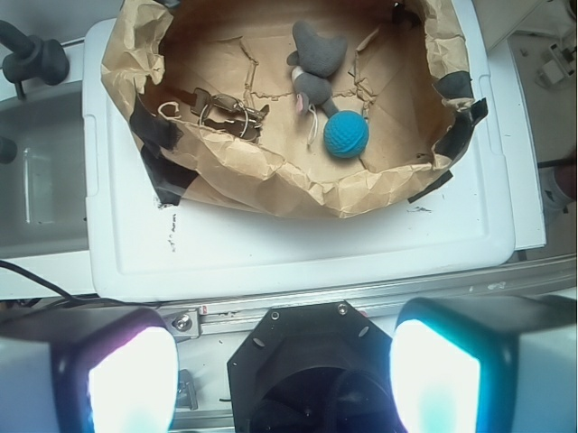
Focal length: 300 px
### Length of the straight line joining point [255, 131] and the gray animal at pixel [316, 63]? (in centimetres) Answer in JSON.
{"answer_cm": 8.2}

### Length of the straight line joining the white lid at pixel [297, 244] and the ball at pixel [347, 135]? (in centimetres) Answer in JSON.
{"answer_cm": 10.9}

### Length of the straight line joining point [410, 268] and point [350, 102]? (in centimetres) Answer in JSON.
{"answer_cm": 17.3}

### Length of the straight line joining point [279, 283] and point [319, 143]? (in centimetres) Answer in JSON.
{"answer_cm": 14.0}

